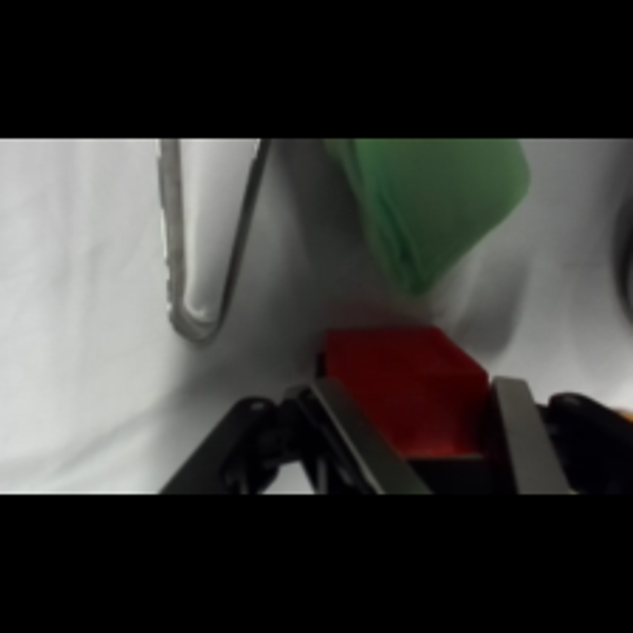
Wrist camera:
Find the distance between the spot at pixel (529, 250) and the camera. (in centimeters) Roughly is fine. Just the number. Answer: 16
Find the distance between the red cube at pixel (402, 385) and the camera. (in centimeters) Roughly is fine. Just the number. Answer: 11
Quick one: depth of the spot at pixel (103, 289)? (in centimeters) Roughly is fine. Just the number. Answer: 15
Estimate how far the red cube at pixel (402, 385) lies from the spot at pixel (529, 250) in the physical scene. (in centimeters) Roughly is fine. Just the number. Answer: 10
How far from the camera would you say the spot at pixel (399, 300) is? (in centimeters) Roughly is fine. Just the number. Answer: 16
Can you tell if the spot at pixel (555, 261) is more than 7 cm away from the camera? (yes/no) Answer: Yes
